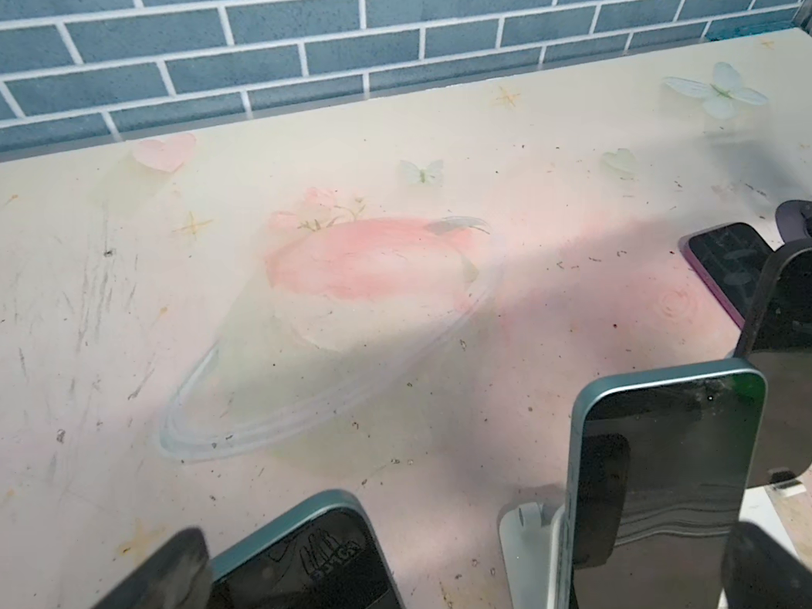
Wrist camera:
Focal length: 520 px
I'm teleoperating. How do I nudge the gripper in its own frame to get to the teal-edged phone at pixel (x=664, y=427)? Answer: 7.2 centimeters to the right / 4.5 centimeters down / 7.2 centimeters forward
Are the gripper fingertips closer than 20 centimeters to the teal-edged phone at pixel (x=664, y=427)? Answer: yes
